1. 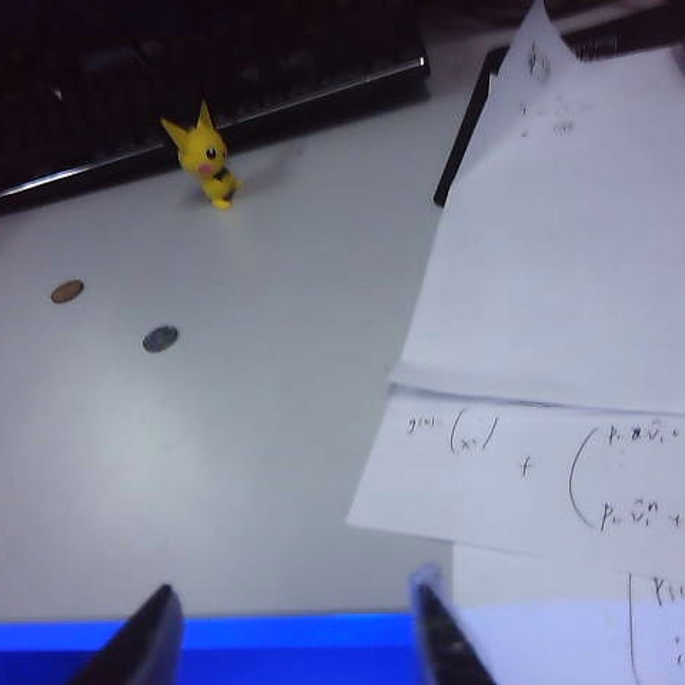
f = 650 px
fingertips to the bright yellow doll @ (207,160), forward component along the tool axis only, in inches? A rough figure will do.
about 13 inches
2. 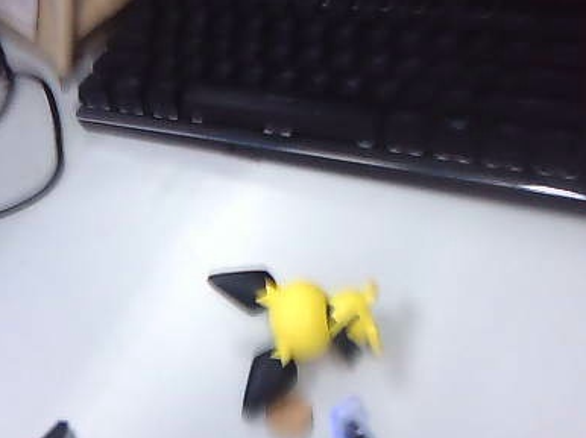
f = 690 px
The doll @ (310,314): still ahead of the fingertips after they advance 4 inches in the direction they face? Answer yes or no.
yes
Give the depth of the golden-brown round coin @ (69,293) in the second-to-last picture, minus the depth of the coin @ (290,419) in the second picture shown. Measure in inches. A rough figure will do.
4 inches
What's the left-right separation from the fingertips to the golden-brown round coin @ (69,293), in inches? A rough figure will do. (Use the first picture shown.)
7 inches to the left
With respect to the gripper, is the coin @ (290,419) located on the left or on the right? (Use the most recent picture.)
right
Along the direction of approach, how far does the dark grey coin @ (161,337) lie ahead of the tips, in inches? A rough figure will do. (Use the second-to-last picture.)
about 9 inches
